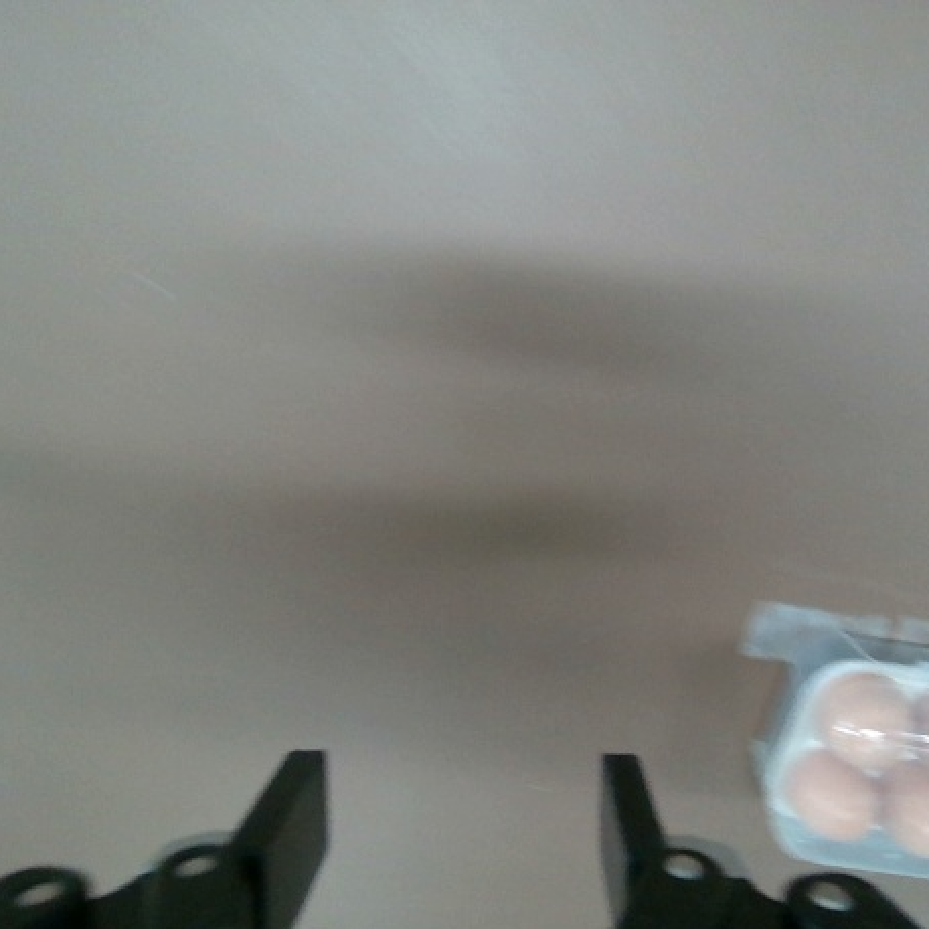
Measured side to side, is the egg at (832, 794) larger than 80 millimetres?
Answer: no
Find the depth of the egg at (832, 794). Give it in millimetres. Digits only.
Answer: 364
